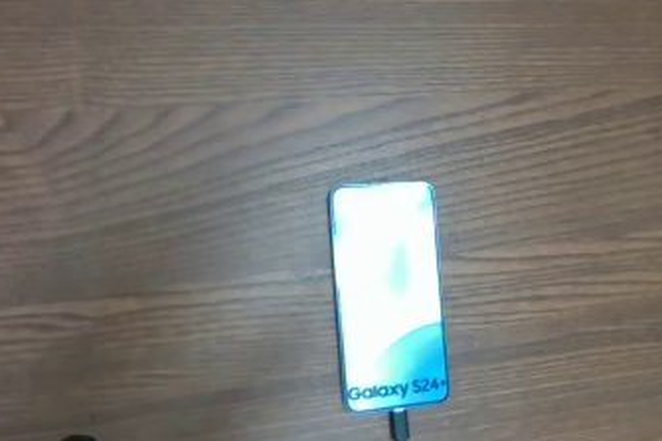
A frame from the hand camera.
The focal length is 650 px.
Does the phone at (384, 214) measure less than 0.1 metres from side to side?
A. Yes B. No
A.
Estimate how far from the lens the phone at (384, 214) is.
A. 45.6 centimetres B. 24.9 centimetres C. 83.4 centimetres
A.
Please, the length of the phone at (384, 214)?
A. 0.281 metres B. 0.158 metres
B.
